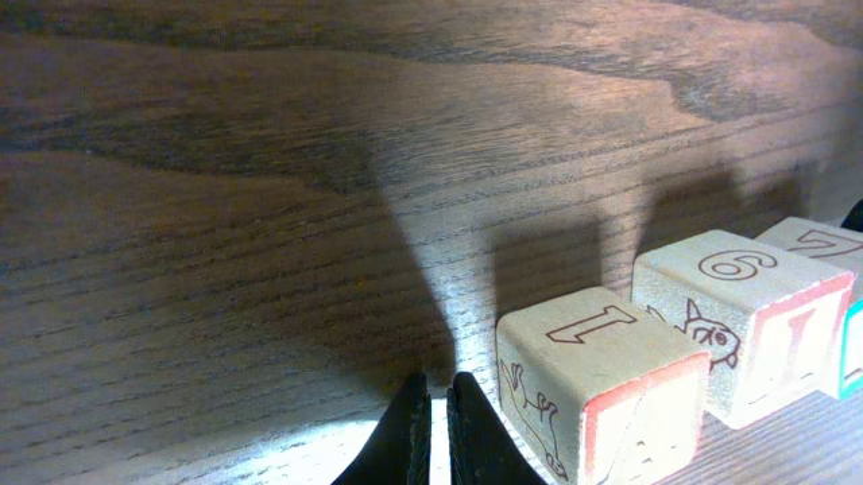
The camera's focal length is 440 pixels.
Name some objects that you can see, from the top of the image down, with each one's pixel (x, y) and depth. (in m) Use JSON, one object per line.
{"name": "white number block", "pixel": [769, 318], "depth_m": 0.084}
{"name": "white number block", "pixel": [602, 391], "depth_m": 0.074}

